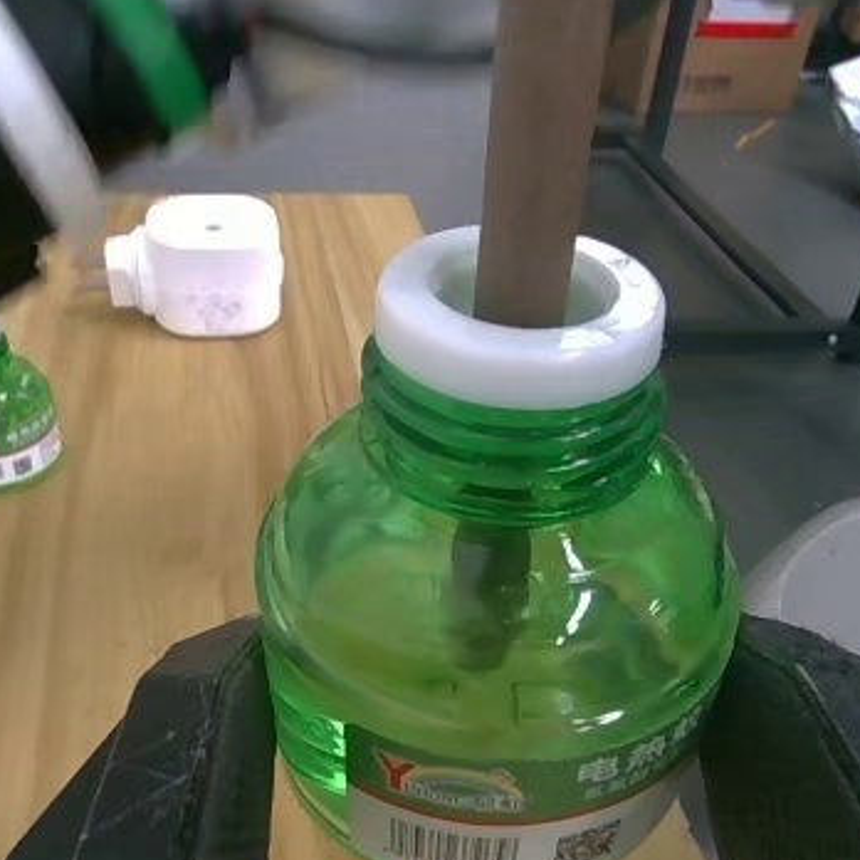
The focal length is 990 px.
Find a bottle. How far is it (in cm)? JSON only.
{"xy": [497, 579], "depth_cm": 7.5}
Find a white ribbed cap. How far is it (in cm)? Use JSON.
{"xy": [586, 362], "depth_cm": 6.7}
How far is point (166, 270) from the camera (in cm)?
39.1
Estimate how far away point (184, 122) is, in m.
0.180
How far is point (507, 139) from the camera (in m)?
0.065
